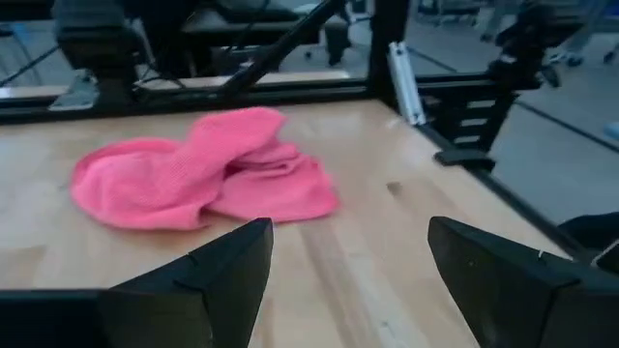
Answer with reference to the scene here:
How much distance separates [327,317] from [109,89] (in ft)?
1.34

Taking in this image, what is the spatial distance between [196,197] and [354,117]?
0.24 metres

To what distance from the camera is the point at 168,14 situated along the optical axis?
0.59 metres

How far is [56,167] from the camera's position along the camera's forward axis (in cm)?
34.1

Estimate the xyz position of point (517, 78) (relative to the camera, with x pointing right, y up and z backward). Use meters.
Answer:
(0.328, 0.159, -0.495)

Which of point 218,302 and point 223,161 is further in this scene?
point 223,161

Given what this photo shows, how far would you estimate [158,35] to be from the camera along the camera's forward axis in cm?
59.6

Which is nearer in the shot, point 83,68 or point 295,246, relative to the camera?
point 295,246

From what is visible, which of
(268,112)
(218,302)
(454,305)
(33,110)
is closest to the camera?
(218,302)

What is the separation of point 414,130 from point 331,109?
119mm

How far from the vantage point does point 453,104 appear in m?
0.49

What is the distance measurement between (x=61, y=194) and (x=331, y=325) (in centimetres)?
29.0

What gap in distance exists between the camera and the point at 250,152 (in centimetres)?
29.4

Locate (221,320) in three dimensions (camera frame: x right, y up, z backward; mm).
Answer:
(-19, -30, -65)

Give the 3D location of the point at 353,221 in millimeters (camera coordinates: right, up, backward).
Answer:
(36, -38, -276)

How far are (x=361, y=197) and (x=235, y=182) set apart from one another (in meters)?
0.12

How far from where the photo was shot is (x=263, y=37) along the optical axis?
2.063 ft

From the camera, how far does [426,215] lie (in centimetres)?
28.1

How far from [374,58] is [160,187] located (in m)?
0.31

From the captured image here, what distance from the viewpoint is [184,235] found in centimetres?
26.4

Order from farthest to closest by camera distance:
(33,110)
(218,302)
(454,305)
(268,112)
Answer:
(33,110) → (268,112) → (454,305) → (218,302)

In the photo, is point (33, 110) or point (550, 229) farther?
point (33, 110)

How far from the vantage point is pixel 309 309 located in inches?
8.28
